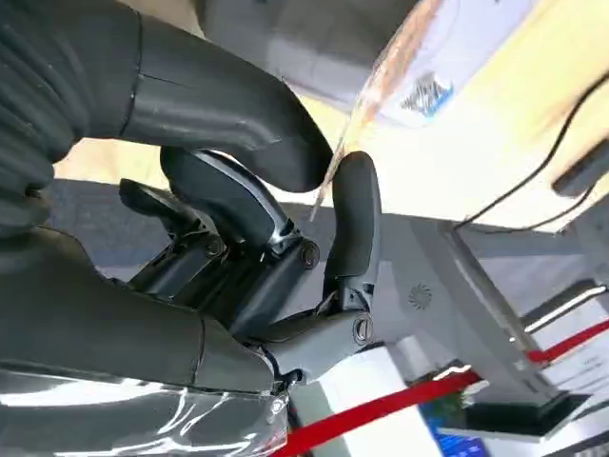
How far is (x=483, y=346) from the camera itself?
128.4cm

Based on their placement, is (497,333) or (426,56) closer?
(426,56)

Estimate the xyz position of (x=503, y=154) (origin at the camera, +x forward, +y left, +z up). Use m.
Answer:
(0.325, -0.163, 0.061)

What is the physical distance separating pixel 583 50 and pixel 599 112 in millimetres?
108

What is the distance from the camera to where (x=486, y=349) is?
1276 millimetres

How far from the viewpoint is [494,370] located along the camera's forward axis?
1258 millimetres

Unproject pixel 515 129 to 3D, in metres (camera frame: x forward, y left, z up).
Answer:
(0.300, -0.160, 0.075)

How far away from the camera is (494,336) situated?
1.332 m

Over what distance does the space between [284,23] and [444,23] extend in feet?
0.218

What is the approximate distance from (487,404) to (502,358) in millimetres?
151

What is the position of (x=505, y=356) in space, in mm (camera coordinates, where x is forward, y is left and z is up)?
(1282, -655, -416)

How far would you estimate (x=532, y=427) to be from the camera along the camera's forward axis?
3.448ft

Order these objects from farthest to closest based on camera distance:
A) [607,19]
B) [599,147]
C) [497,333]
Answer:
[497,333] > [599,147] > [607,19]

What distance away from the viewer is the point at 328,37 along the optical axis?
0.475 ft

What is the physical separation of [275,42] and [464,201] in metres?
0.277

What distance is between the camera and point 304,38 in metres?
0.142

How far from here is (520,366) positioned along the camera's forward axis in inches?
50.46

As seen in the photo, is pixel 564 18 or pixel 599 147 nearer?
pixel 564 18

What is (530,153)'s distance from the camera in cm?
34.8

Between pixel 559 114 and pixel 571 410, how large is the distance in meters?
1.177

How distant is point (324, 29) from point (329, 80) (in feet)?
0.072

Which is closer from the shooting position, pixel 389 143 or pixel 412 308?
pixel 389 143

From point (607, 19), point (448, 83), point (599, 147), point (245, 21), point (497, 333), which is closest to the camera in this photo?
point (245, 21)
